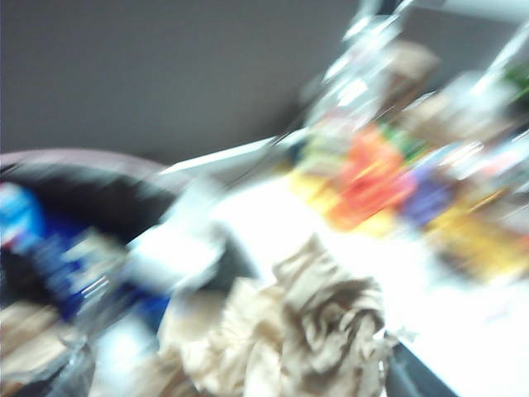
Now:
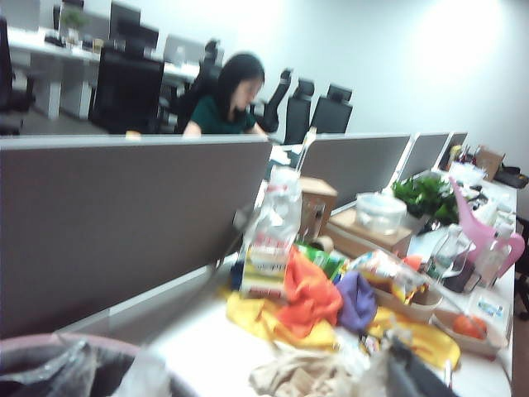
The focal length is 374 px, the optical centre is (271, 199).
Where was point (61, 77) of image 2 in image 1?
out of view
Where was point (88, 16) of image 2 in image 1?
out of view
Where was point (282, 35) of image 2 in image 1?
out of view
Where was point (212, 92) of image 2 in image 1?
out of view
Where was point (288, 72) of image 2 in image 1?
out of view
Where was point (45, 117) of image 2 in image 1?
out of view
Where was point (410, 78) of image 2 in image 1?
out of view
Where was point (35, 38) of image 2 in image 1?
out of view
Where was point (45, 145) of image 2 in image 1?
out of view
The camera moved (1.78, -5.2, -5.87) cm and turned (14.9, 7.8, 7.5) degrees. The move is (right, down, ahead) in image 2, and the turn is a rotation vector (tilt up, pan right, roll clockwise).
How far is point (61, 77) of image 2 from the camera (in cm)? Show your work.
In image 1: out of view, so can't triangulate
Depth by eye ≈ 353.2 cm
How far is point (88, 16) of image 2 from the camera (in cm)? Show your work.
In image 1: out of view, so can't triangulate
Depth by eye ≈ 377.0 cm
